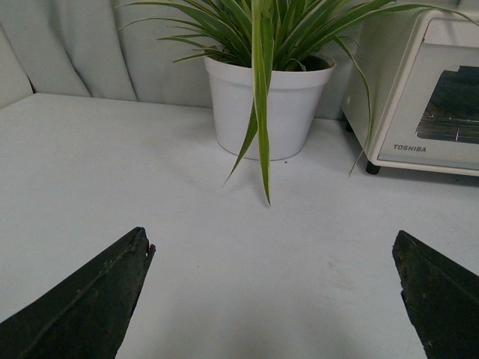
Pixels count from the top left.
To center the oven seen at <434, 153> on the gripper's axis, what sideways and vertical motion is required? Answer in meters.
right 0.228, then down 0.081
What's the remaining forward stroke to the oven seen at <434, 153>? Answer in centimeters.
25.1
